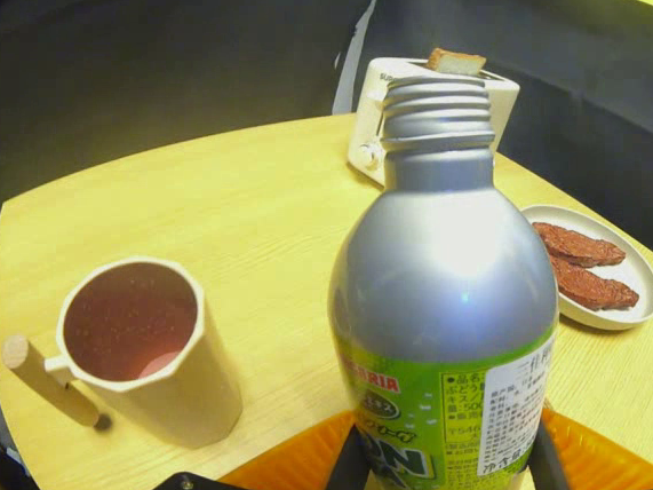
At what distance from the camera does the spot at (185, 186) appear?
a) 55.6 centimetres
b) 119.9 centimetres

a

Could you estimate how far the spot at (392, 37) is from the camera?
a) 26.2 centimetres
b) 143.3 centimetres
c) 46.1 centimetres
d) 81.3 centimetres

d

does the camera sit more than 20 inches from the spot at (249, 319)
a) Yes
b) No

b

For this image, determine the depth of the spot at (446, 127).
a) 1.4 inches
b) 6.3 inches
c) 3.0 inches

c

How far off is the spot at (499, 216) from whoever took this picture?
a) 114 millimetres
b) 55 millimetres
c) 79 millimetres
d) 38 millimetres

c

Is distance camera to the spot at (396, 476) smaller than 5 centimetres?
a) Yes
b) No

b

